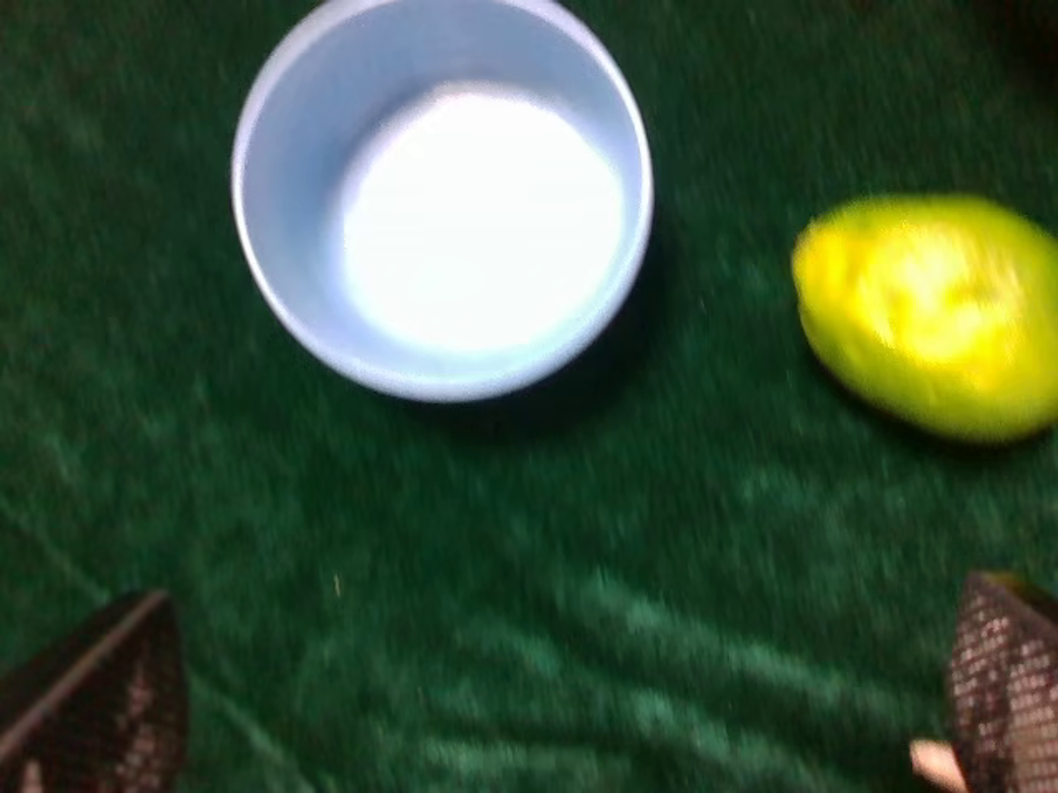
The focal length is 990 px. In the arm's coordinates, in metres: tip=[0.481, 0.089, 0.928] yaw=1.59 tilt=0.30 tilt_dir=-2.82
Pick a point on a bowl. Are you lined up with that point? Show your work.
Bowl: at (442, 215)
Where the gripper would land: (596, 428)
Offset right in the image ~ -0.049 m
Offset up in the image ~ 0.069 m
Image right, in the arm's axes = (cos(yaw), sin(yaw)) = (cos(1.59), sin(1.59)) = (-0.019, 1.000)
Image up, in the arm's axes = (-sin(yaw), cos(yaw)) = (-1.000, -0.019)
Move = offset right * image right + offset up * image up = -0.049 * (-0.019, 1.000) + 0.069 * (-1.000, -0.019) = (-0.068, -0.050) m
Goal = tip + move = (0.481, 0.089) + (-0.068, -0.050) = (0.413, 0.039) m
Distance to move = sqrt((-0.068)**2 + (-0.050)**2) = 0.084 m
Lined up (within 0.02 m)? 0.084 >= 0.02, so no
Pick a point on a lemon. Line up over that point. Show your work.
Lemon: at (929, 314)
Where the gripper would land: (596, 428)
Offset right in the image ~ 0.088 m
Offset up in the image ~ 0.037 m
Image right, in the arm's axes = (cos(yaw), sin(yaw)) = (cos(1.59), sin(1.59)) = (-0.019, 1.000)
Image up, in the arm's axes = (-sin(yaw), cos(yaw)) = (-1.000, -0.019)
Move = offset right * image right + offset up * image up = 0.088 * (-0.019, 1.000) + 0.037 * (-1.000, -0.019) = (-0.039, 0.087) m
Goal = tip + move = (0.481, 0.089) + (-0.039, 0.087) = (0.442, 0.176) m
Distance to move = sqrt((-0.039)**2 + 0.087**2) = 0.095 m
Lined up to begin with (within 0.02 m)? 0.095 >= 0.02, so no
